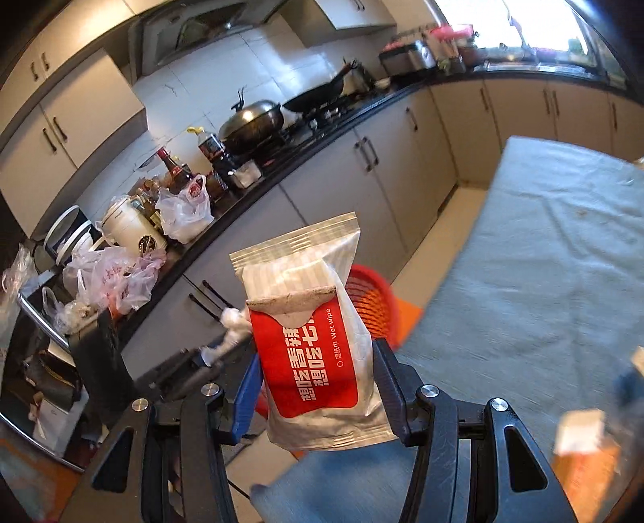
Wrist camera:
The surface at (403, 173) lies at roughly 40.9 inches from the camera.
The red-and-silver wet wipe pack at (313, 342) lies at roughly 4.2 inches from the camera.
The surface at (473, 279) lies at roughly 8.1 inches from the camera.
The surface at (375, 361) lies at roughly 4.1 inches from the camera.
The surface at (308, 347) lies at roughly 4.2 inches from the camera.
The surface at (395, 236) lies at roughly 44.0 inches from the camera.
